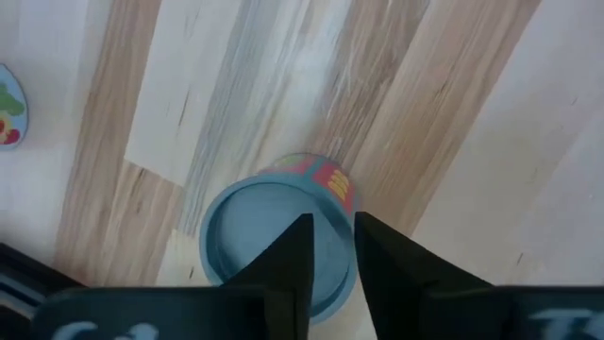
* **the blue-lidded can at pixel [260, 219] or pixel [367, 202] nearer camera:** The blue-lidded can at pixel [260, 219]
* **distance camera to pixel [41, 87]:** 186 millimeters
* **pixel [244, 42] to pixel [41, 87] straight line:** 134 millimeters
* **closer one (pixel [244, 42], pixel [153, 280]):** Pixel [244, 42]
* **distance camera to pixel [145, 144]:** 182 millimeters
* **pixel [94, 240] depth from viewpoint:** 202 millimeters
